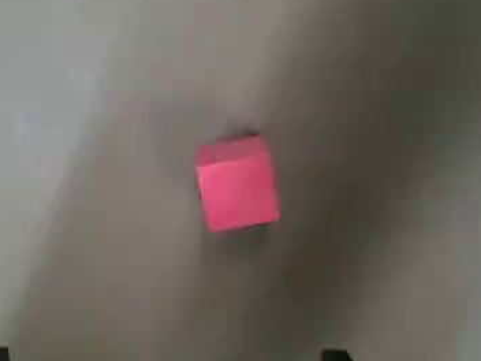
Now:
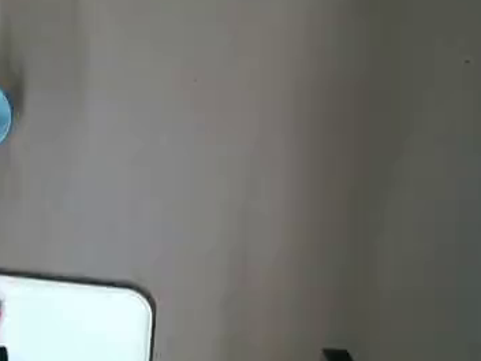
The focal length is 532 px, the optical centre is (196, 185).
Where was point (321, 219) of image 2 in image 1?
[145, 133]
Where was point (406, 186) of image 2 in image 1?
[258, 125]
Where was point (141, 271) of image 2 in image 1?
out of view
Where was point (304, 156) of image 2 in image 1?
[143, 47]
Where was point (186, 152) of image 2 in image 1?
out of view
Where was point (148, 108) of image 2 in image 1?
out of view
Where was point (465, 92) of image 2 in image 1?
[364, 29]
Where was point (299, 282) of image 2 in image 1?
[100, 201]
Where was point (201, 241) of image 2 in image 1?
out of view
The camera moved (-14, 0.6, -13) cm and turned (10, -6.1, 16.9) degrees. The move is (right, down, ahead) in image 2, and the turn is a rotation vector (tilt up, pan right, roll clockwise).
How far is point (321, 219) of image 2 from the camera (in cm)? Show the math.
Same point in image 1: (145, 133)
Lens distortion: small
With the camera's turn undone = (145, 133) rotated by (-10, 6.1, -16.9) degrees = (202, 234)
Shift in x = 202 − 321 = -119 px
Pixels from centre = 202 − 196 = 6 px
Depth = (focal length × move right − pixels from centre × move ahead) / shift = (532 × (-14) − 6 × (-13)) / (-119) = (-7448 − (-78)) / (-119) = -7370 / (-119) = 61.9 cm
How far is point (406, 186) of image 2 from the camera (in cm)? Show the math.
Same point in image 1: (258, 125)
Lens distortion: small
With the camera's turn undone = (258, 125) rotated by (-10, 6.1, -16.9) degrees = (308, 193)
Shift in x = 308 − 406 = -98 px
Pixels from centre = 308 − 196 = 112 px
Depth = (focal length × move right − pixels from centre × move ahead) / shift = (532 × (-14) − 112 × (-13)) / (-98) = (-7448 − (-1456)) / (-98) = -5992 / (-98) = 61.1 cm
